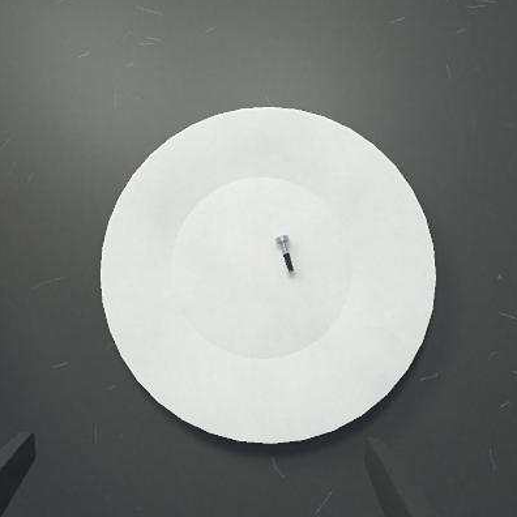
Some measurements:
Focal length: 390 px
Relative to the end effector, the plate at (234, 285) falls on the right.
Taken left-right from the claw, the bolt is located 5cm right.
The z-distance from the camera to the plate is 33cm.
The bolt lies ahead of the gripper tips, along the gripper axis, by 21cm.
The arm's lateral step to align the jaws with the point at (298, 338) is 6cm right.
